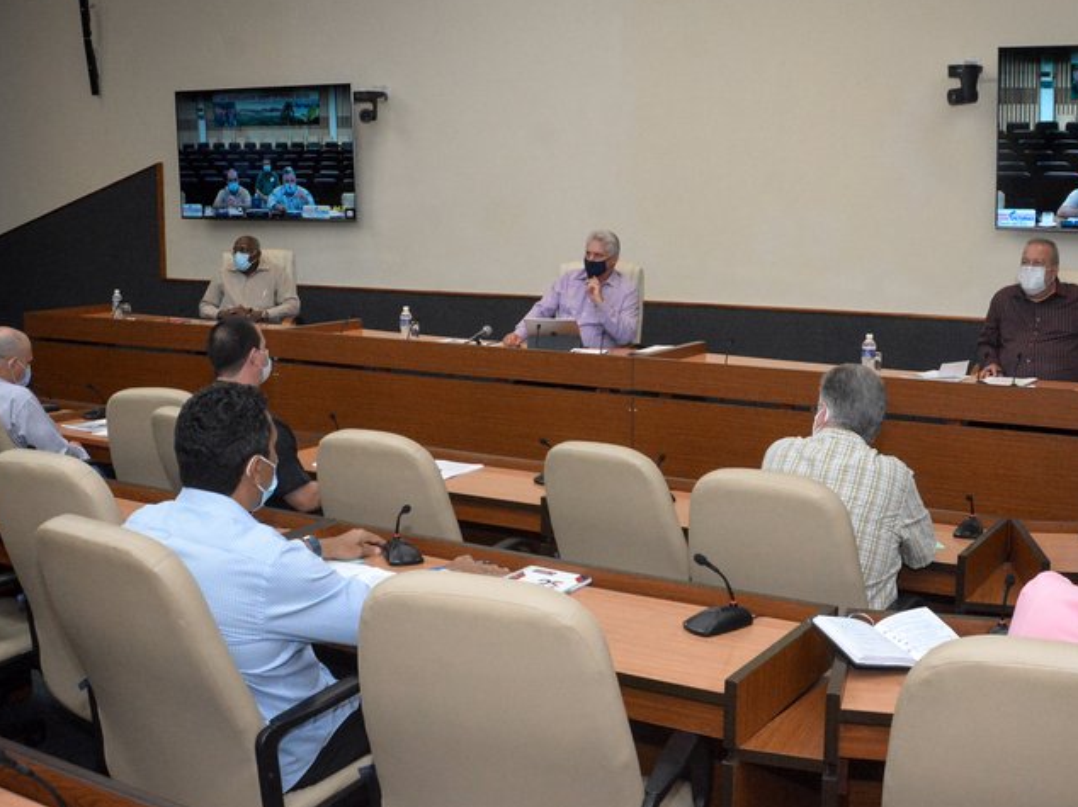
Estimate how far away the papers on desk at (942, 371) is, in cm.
552.7
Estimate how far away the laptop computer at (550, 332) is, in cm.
627.0
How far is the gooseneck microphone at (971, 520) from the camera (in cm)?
402.0
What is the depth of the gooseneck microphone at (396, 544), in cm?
335.9
